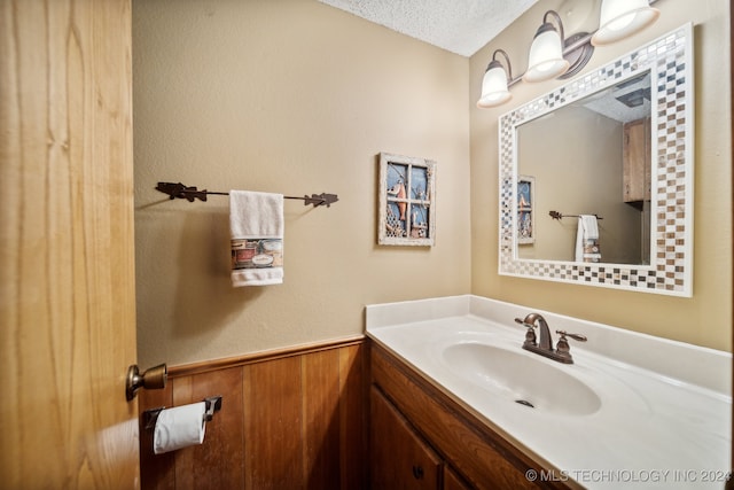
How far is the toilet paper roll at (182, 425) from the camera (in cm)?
77.6
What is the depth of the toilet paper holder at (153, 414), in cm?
85.8
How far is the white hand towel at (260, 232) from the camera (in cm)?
87.0
